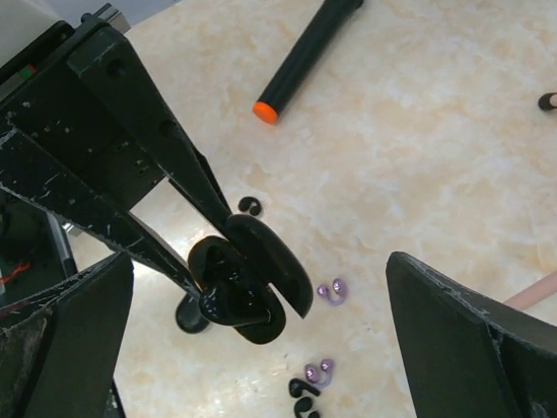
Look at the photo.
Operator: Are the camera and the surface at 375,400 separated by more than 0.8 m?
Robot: No.
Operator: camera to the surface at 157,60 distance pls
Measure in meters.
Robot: 0.616 m, roughly.
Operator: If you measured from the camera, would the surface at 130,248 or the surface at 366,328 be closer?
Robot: The surface at 130,248 is nearer the lens.
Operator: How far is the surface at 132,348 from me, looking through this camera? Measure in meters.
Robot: Maybe 0.480 m.
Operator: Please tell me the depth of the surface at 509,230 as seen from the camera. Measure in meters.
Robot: I'd say 0.465 m.
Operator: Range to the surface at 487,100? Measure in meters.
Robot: It's 0.521 m away.
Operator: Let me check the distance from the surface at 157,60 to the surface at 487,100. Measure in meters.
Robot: approx 0.439 m
